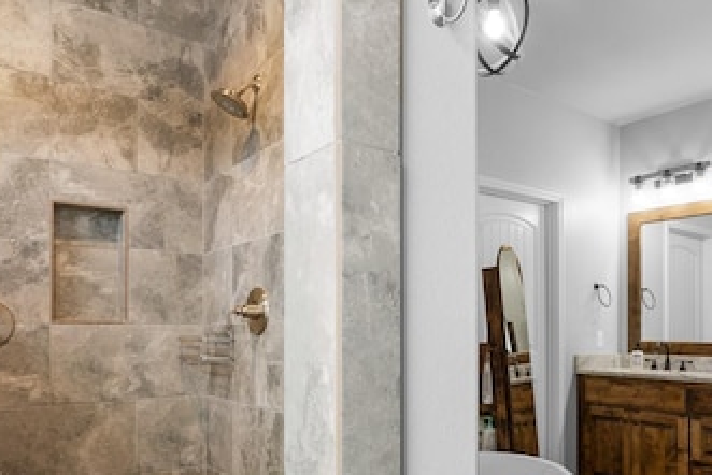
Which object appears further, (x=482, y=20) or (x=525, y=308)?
(x=525, y=308)

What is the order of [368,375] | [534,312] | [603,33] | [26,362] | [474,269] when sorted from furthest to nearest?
[534,312]
[603,33]
[26,362]
[474,269]
[368,375]

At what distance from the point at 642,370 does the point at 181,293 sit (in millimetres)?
2961

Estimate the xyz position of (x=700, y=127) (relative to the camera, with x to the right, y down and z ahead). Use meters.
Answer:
(2.33, -0.72, 3.98)

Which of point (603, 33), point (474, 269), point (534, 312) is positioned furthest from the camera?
point (534, 312)

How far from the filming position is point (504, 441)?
2.77 m

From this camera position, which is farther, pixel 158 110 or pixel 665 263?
pixel 665 263

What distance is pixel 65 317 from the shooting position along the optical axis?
2281 millimetres

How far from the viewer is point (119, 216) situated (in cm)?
243

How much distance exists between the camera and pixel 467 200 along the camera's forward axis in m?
1.01

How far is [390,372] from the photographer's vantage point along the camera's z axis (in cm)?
86

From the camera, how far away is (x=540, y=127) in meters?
3.94

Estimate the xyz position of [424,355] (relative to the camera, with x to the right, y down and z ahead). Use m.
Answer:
(0.11, 0.19, 0.92)

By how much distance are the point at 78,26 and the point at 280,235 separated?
1.21 metres

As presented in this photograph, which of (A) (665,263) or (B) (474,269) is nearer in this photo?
(B) (474,269)

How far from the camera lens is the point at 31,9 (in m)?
2.33

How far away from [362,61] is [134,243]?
5.76 ft

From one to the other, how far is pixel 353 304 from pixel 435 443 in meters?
0.28

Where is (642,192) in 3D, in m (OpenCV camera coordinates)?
(2.08, -0.31, 4.23)

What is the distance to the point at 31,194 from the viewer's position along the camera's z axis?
2232 millimetres

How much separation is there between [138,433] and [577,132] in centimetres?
340

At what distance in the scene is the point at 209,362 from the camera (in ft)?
7.85

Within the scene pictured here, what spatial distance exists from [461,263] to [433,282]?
71 mm
